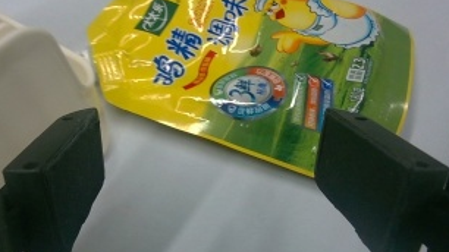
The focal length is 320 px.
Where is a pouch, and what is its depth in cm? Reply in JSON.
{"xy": [247, 62], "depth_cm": 19.5}
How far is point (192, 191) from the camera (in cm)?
16.3
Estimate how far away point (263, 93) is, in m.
0.177
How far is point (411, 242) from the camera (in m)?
0.076
